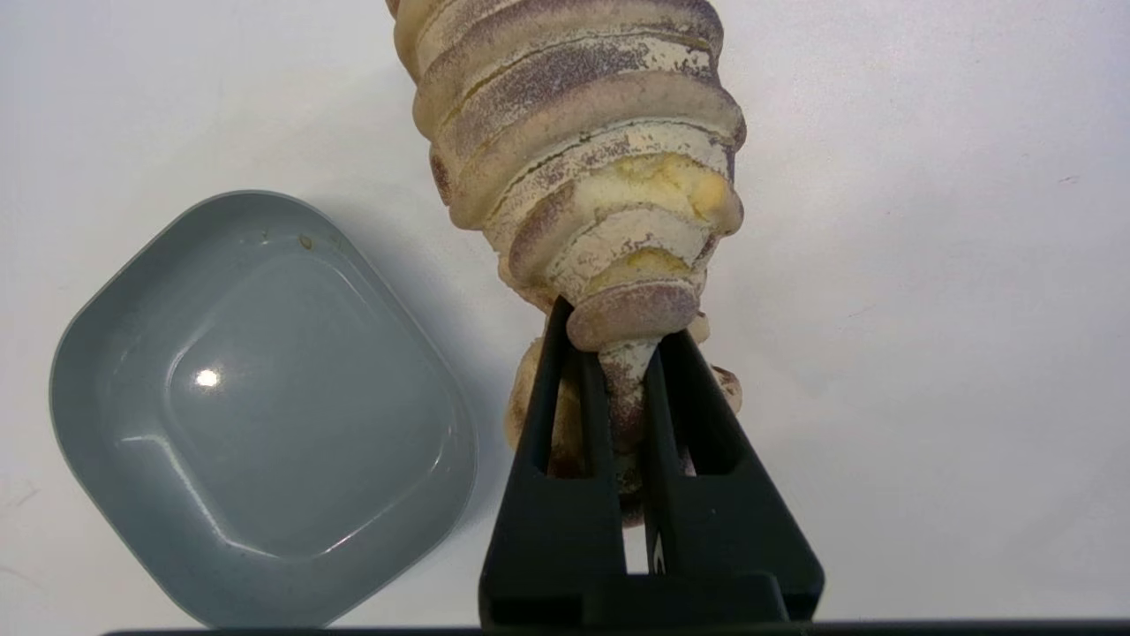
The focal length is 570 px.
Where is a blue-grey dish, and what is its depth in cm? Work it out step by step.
Location: (265, 431)
Edges: (134, 259), (387, 582)
Apparent size = √((387 - 134)² + (582 - 259)²) = 410 px
Physical size ≈ 14.0 cm
Distance = focal length · physical size / apparent size = 570 · 14.0 / 410 = 19.5 cm
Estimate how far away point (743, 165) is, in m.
0.18
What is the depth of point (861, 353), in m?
0.18
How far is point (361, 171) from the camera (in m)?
0.20
